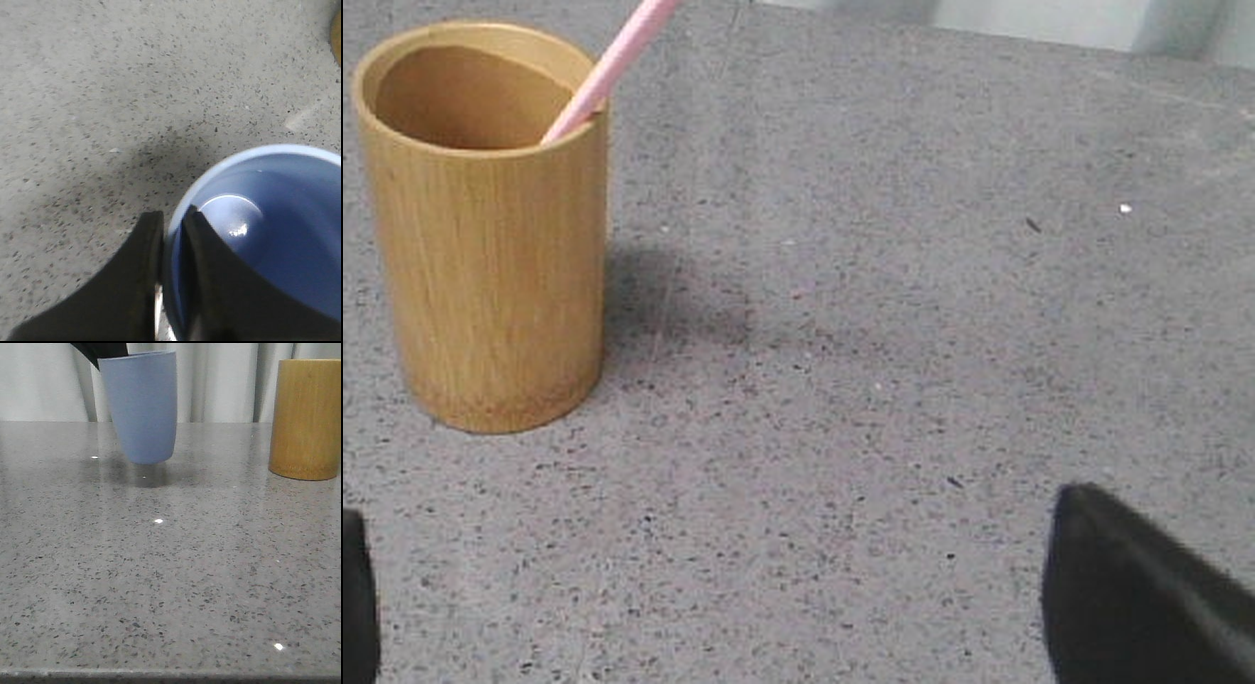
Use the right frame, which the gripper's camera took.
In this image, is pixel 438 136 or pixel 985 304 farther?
pixel 985 304

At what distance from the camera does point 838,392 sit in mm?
443

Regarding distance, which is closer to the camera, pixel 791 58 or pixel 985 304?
pixel 985 304

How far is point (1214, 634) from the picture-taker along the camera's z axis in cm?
8.7

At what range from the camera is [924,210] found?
1.769 ft

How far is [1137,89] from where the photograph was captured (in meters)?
0.651

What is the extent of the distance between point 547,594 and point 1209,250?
1.193ft

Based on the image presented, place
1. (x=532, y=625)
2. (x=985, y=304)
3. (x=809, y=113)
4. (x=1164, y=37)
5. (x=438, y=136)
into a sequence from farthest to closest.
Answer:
1. (x=1164, y=37)
2. (x=809, y=113)
3. (x=985, y=304)
4. (x=438, y=136)
5. (x=532, y=625)

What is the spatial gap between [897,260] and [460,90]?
0.726 feet

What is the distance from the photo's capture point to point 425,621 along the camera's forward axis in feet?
1.127

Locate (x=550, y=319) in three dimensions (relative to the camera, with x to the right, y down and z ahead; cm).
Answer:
(-8.5, -0.7, 36.6)

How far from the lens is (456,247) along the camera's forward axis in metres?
0.332

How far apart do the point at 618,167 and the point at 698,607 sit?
0.807ft

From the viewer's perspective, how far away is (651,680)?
13.51 inches

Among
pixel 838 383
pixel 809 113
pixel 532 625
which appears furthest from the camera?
pixel 809 113

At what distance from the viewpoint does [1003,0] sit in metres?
0.692

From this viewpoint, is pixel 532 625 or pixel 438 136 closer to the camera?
pixel 532 625

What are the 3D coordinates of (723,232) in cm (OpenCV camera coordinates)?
(-3.5, -5.2, 50.6)

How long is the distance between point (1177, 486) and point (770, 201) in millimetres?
220

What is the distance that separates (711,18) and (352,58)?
209 mm

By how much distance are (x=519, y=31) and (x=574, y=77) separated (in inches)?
1.11

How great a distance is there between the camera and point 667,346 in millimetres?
446

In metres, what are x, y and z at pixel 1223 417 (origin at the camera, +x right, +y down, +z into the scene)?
(0.172, 0.030, 0.466)
